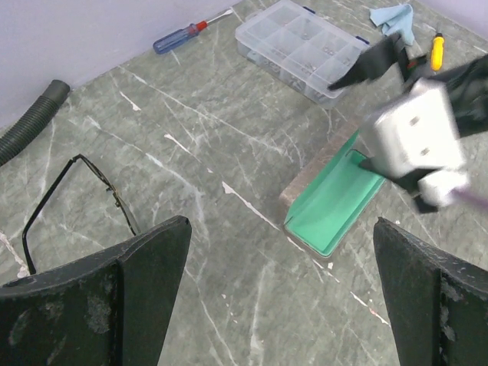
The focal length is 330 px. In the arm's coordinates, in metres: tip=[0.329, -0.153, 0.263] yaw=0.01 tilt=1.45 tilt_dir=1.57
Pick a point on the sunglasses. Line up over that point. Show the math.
Sunglasses: at (108, 183)
Going straight down, the gripper lands at: (268, 321)
Error right in the picture ≈ -0.210 m
Error up in the picture ≈ 0.155 m
Picture right, in the arm's axes = (cos(yaw), sin(yaw)) = (cos(0.01), sin(0.01)) = (1.000, 0.010)
Picture up, in the arm's axes = (-sin(yaw), cos(yaw)) = (-0.010, 1.000)
Move = error right × picture right + error up × picture up = -0.210 × (1.000, 0.010) + 0.155 × (-0.010, 1.000) = (-0.212, 0.153) m
Goal = tip + move = (0.329, -0.153) + (-0.212, 0.153) = (0.117, 0.000) m
Distance to move = √((-0.212)² + 0.153²) = 0.261 m
Lined up already (within 0.02 m)? 0.261 ≥ 0.02, so no
